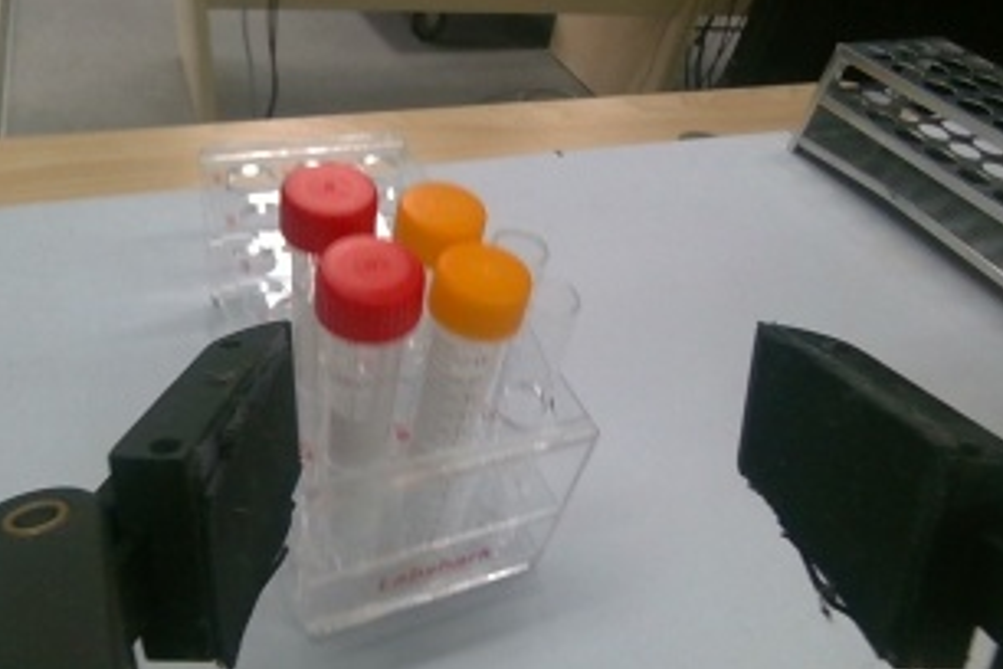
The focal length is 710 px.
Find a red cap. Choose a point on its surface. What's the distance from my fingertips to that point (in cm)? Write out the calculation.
Where the fingertips would meet: pixel (511, 373), depth: about 11.2 cm
Red cap: pixel (368, 286), depth: about 13.8 cm
Ahead = object depth - fingertip depth = 13.8 - 11.2 = 2.6 cm
Right of the fingertips: about -2.5 cm
Down from the fingertips: about -1.6 cm
Total distance = sqrt(ahead^2 + right^2 + down^2) = sqrt(2.6^2 + (-2.5)^2 + (-1.6)^2) = 3.9 cm
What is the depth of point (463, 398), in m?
0.17
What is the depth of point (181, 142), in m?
0.42
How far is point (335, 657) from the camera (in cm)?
20.7
